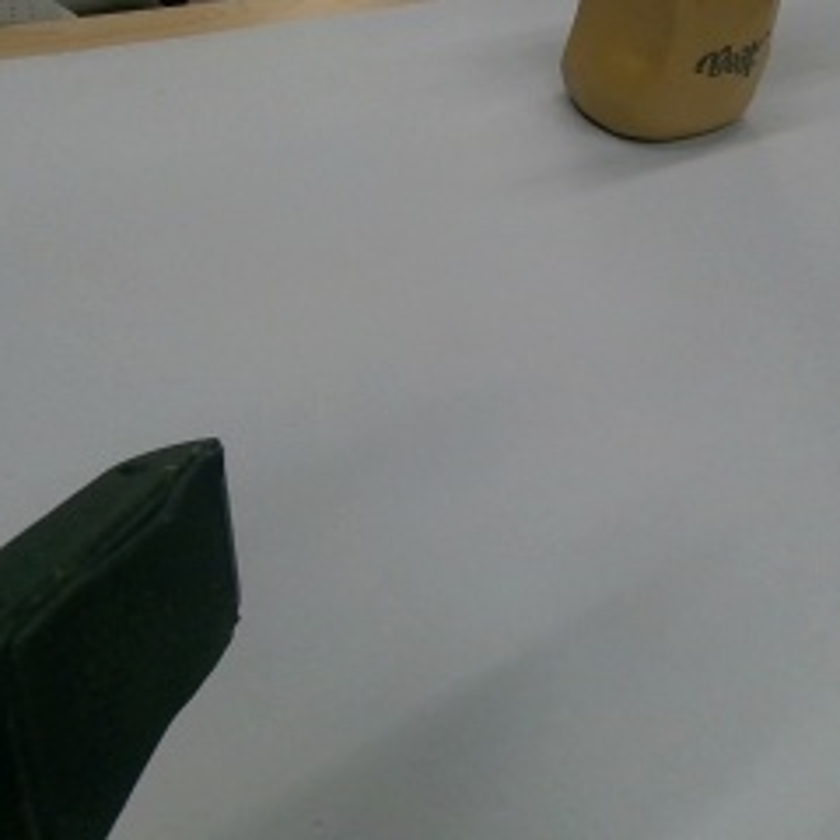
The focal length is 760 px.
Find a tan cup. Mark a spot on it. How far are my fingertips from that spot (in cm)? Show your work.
Where the fingertips would meet: at (580, 470), depth ≈ 11.4 cm
Tan cup: at (666, 57), depth ≈ 28.6 cm
Ahead = object depth − fingertip depth = 28.6 − 11.4 = 17.2 cm
Right of the fingertips ≈ 4.8 cm
Down from the fingertips ≈ -14.4 cm
Distance = √(ahead² + right² + down²) = √(17.2² + 4.8² + (-14.4)²) = 22.9 cm
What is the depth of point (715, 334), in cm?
23.1
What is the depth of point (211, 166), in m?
0.270
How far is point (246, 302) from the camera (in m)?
0.221
